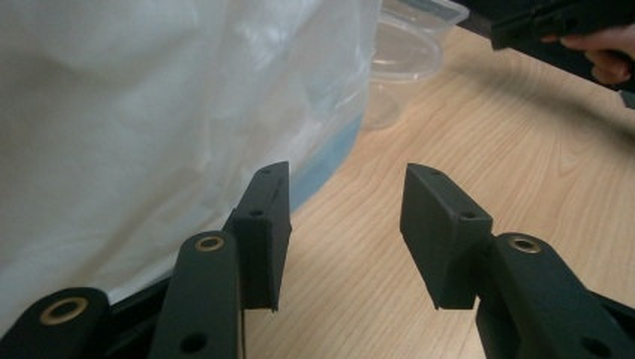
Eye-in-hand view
Does the photo show a liner? (yes/no)
Answer:
yes
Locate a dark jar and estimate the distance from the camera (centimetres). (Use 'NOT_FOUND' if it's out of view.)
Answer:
NOT_FOUND
farther from camera: the surface at 493,42 or the surface at 178,310?
Answer:
surface at 493,42
From this vantage point, how far off is the surface at 47,53? [centimetres]
Answer:
6.1
